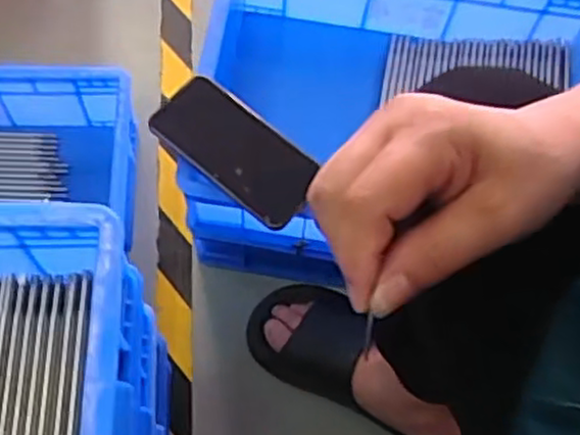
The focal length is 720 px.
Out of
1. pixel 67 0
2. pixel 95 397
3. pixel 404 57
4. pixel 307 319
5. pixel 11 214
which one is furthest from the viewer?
pixel 67 0

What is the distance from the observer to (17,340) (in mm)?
469

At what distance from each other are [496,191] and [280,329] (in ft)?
1.611

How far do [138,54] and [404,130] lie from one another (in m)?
0.805

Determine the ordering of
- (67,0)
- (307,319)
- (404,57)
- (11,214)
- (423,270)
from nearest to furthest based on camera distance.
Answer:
(423,270) → (11,214) → (307,319) → (404,57) → (67,0)

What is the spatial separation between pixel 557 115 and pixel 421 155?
7.7 centimetres

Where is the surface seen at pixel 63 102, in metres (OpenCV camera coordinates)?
(-0.266, -0.135, 0.846)

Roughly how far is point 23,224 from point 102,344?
0.290ft

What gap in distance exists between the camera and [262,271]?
2.757 ft

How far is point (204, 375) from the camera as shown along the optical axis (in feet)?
2.599

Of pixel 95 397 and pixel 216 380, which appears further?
pixel 216 380

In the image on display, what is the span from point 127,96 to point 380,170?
1.845 feet

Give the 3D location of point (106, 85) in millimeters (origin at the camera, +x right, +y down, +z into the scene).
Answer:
(-207, -150, 815)

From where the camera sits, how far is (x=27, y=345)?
47.1cm

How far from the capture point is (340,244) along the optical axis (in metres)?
0.294

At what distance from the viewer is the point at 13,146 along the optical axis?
0.895 metres

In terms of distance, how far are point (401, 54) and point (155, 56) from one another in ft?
1.220

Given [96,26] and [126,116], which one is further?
[96,26]

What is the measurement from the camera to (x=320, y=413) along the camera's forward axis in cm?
78.9

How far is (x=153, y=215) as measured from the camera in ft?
2.832

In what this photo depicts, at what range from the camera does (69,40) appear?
3.267 feet

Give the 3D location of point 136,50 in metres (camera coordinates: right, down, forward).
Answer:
(-0.218, -0.237, 1.022)

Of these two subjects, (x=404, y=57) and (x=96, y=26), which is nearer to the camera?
(x=404, y=57)
